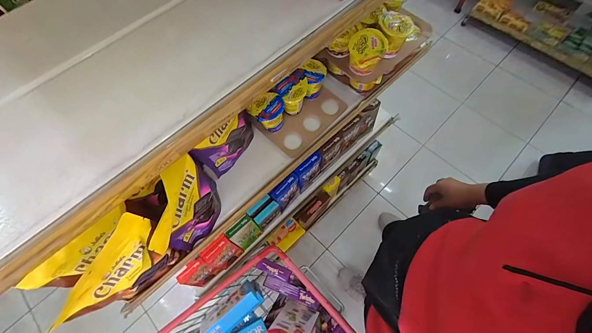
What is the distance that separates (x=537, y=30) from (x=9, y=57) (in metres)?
2.28

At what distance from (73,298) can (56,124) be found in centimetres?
22.2

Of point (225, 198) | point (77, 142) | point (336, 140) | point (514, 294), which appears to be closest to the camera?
point (514, 294)

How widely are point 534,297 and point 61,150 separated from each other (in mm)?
451

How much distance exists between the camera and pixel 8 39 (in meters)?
0.37

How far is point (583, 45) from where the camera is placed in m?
1.48

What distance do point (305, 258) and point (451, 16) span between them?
74.60 inches

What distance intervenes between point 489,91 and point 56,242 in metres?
2.01

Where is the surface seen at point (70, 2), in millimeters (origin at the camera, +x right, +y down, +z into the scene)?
(-343, -249, 408)

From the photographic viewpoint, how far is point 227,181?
1.872 ft

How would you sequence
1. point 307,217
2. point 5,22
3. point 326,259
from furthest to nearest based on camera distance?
1. point 326,259
2. point 307,217
3. point 5,22

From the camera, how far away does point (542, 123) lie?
4.998ft

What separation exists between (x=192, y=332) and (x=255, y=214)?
1.083ft

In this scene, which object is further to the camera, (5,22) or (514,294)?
(5,22)

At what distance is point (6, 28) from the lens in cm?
37.2

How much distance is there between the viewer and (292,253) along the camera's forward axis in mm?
1192

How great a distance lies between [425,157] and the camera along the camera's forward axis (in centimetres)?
144.6

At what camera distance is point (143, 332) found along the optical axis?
1.19m

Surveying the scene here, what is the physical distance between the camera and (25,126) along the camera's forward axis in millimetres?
296

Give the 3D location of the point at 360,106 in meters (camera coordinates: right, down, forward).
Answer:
(0.146, -0.134, 0.605)

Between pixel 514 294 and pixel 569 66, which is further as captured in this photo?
pixel 569 66

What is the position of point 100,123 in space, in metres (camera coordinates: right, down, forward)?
(-0.220, -0.049, 0.303)

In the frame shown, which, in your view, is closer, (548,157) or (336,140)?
(336,140)
